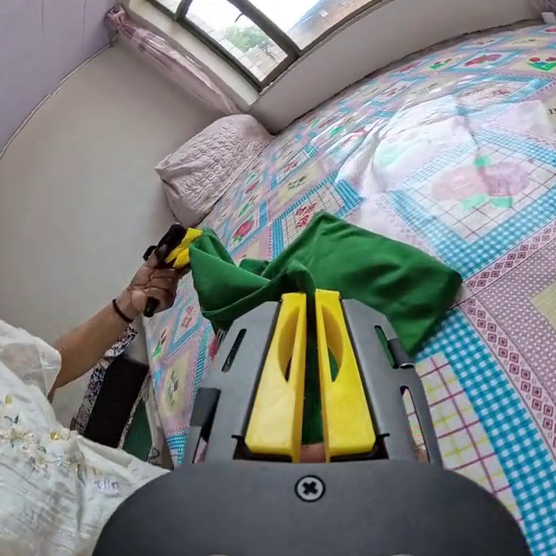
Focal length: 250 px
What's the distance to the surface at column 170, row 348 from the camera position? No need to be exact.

78 cm.

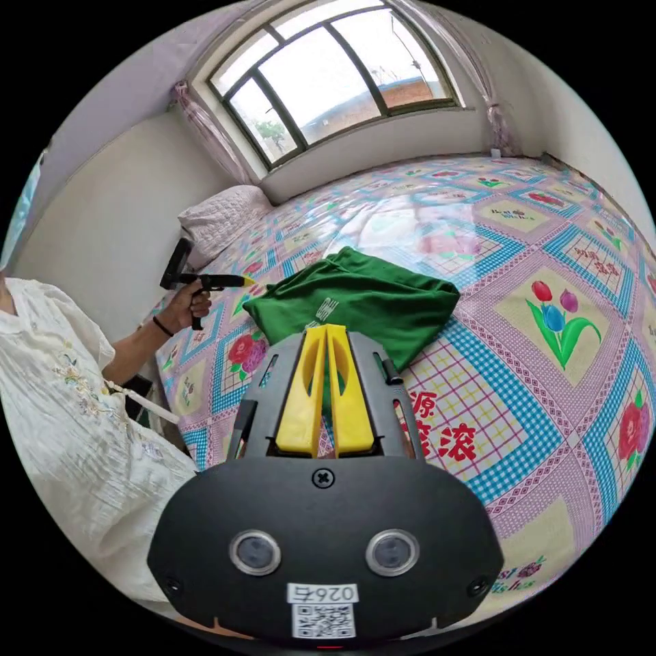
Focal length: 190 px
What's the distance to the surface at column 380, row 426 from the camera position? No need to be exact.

6 cm.

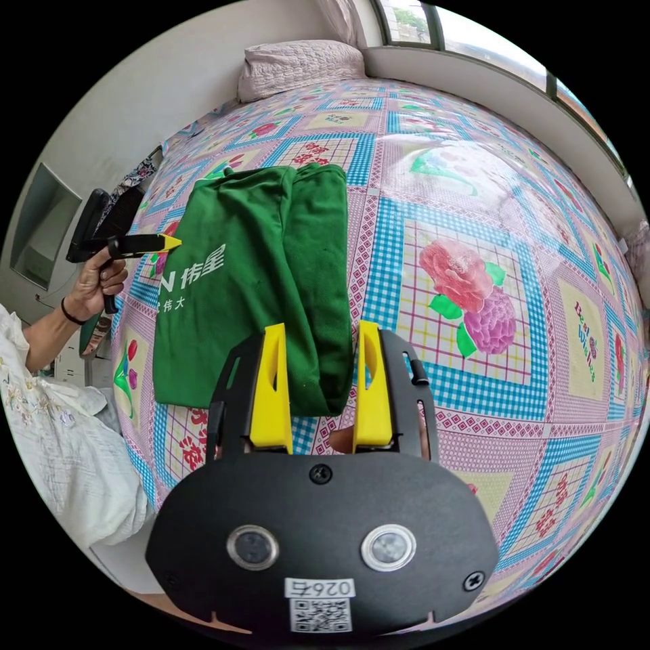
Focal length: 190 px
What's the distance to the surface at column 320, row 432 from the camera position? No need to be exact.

16 cm.

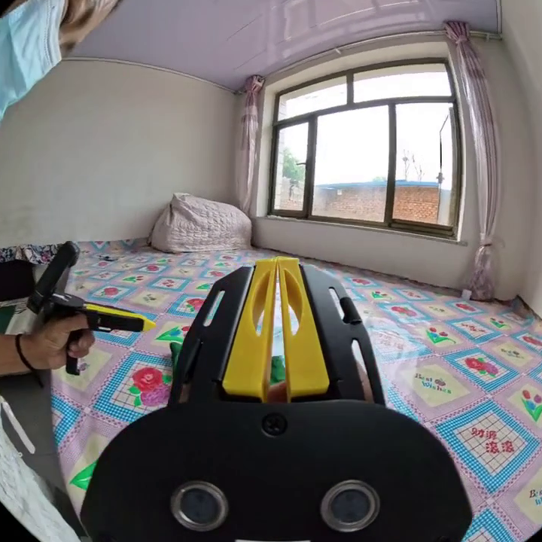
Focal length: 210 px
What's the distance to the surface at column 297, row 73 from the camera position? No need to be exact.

171 cm.

